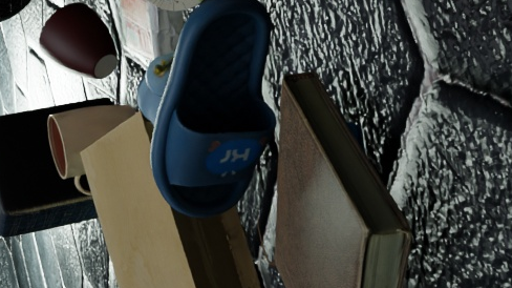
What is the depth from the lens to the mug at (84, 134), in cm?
119.9
